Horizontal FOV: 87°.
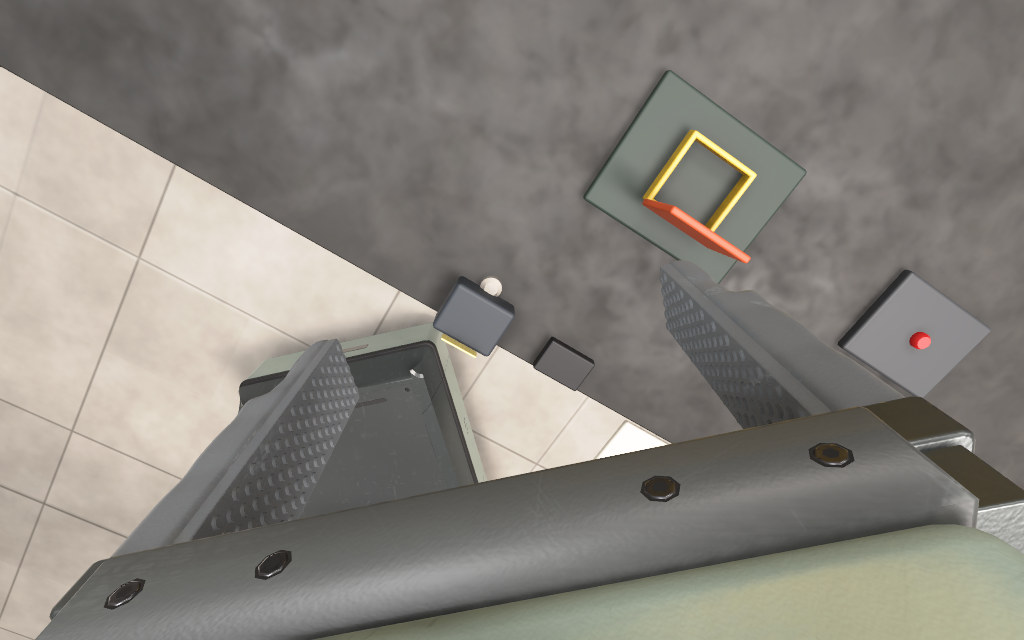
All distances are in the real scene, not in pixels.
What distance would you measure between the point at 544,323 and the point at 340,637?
0.459 meters

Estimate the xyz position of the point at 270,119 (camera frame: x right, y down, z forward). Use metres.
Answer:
(-0.199, -0.165, 0.443)

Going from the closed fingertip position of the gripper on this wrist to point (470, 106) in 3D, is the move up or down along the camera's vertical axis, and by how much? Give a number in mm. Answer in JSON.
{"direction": "up", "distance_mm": 180}

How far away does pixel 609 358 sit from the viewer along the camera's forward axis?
526 millimetres

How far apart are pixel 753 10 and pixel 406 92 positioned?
0.280 metres

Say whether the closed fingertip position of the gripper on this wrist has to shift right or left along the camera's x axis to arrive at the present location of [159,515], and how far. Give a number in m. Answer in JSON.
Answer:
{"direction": "left", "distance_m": 0.066}

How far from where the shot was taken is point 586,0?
1.361ft

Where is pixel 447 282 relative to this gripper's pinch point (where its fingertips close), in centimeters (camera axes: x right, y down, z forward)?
(-5.6, -3.9, 31.0)

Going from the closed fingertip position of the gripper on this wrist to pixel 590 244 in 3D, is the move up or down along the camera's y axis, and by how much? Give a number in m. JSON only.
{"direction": "up", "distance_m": 0.073}

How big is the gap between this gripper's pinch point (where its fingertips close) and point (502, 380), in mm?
1324

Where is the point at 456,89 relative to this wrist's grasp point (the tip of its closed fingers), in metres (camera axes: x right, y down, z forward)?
(-0.042, -0.192, 0.251)

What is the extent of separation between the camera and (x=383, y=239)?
1.576 ft

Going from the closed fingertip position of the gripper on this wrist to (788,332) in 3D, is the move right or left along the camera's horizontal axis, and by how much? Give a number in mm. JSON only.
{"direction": "right", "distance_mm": 63}

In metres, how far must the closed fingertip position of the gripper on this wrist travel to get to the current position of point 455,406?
1.181

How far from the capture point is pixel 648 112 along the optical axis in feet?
1.428

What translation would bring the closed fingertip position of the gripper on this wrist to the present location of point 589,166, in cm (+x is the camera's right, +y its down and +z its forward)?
(6.9, -13.6, 27.4)

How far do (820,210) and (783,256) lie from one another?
0.049 metres

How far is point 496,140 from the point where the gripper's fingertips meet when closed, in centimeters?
30.8

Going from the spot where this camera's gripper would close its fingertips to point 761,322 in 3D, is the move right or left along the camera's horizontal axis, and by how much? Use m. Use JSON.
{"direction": "right", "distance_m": 0.060}

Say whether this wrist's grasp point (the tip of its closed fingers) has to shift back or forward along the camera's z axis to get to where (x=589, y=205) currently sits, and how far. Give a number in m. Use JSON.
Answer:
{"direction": "forward", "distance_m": 0.286}
